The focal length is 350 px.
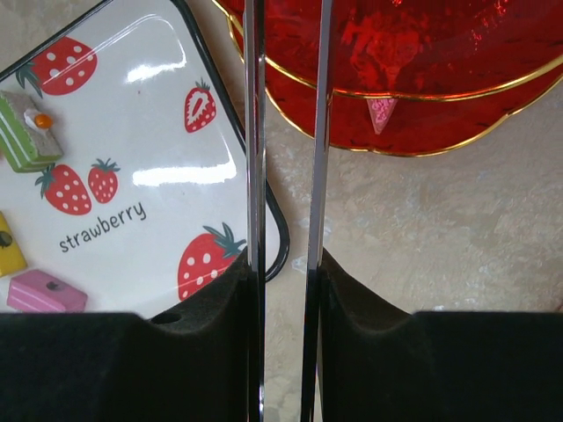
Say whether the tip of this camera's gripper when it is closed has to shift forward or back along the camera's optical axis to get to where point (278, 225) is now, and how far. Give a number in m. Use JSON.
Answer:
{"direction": "forward", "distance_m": 0.135}

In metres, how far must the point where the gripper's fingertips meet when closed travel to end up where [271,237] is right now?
0.147

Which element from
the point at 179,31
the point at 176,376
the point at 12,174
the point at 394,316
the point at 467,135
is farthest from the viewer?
the point at 12,174

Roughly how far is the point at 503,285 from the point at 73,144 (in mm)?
398

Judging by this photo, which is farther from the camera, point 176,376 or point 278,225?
point 278,225

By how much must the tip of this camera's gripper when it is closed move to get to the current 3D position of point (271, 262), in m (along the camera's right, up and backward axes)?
(-0.013, -0.024, -0.148)

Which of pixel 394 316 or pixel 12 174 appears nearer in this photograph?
pixel 394 316

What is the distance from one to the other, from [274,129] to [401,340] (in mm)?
266

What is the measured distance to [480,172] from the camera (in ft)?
0.857

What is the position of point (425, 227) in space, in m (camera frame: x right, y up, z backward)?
(0.111, -0.009, -0.277)

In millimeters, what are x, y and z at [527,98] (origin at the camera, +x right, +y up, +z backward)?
(150, 73, -214)

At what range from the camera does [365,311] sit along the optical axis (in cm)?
7.8

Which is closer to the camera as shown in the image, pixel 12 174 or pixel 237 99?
pixel 237 99

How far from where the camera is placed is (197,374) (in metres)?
0.050

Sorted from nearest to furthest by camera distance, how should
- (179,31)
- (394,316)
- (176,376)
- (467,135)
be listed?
(176,376), (394,316), (467,135), (179,31)

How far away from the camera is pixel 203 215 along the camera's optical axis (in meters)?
0.311

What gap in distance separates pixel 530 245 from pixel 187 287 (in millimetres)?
291

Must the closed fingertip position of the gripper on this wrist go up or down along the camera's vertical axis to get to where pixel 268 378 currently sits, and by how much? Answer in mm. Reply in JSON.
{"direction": "down", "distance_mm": 143}

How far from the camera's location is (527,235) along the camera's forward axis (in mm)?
263

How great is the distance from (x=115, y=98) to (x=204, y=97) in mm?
85

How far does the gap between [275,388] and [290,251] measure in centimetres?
14.2

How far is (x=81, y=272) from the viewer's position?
35.0 cm

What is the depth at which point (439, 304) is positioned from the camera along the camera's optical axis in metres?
0.288

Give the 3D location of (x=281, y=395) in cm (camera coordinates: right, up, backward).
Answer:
(-0.6, -17.6, -33.6)

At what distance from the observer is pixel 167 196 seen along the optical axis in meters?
0.314

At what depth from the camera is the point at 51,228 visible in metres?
0.347

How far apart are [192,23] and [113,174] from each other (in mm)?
153
